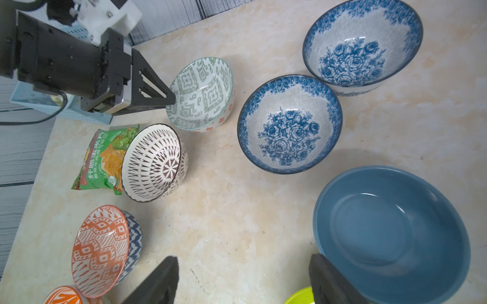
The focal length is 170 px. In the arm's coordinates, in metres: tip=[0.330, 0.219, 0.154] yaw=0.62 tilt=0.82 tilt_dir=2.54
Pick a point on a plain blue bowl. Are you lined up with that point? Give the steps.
Plain blue bowl: at (389, 231)
Spot straight below the gripper: (279, 233)
Offset right in the image ≈ 0.116 m
Offset up in the image ≈ 0.007 m
Image right, in the arm's axes = (cos(yaw), sin(yaw)) = (cos(0.62), sin(0.62)) = (0.814, 0.581)
Image up, in the arm's axes = (-sin(yaw), cos(yaw)) = (-0.581, 0.814)
Move = offset right × image right + offset up × image up = 0.116 × (0.814, 0.581) + 0.007 × (-0.581, 0.814) = (0.090, 0.073) m
Target = tip + move = (0.330, 0.219) + (0.090, 0.073) = (0.420, 0.292) m
Distance to move = √(0.090² + 0.073²) = 0.116 m
Lined up (within 0.02 m)? 0.116 ≥ 0.02, so no
